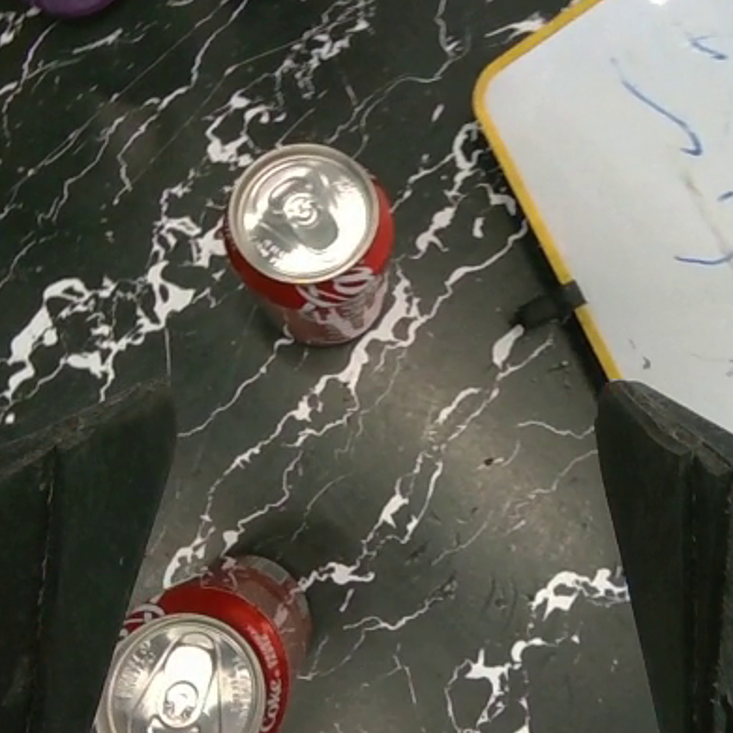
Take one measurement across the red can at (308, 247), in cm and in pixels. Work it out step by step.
Physical size ≈ 6.1 cm
Edges: (255, 294), (379, 187)
Size in the image = √((379 - 255)² + (294 - 187)²) = 164 px
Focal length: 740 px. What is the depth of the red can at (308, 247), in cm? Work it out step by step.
Distance from the camera = focal length × physical size / size in the image = 740 × 6.1 / 164 = 27.5 cm
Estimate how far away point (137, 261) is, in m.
0.38
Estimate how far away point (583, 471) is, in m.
0.37
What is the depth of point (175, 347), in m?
0.37
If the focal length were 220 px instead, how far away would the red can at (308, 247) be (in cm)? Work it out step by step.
Distance from the camera = focal length × physical size / size in the image = 220 × 6.1 / 164 = 8.2 cm
